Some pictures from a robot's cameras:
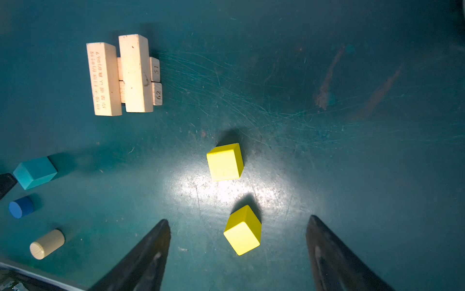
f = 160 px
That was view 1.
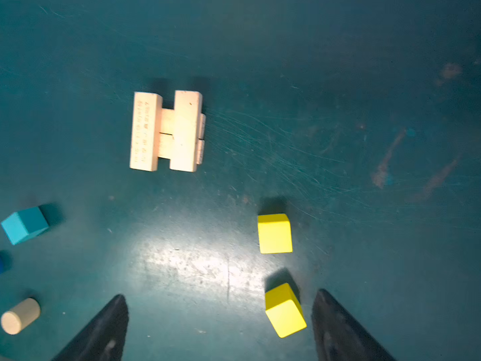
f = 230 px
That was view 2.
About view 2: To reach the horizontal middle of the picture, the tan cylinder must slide right.
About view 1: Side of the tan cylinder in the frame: left.
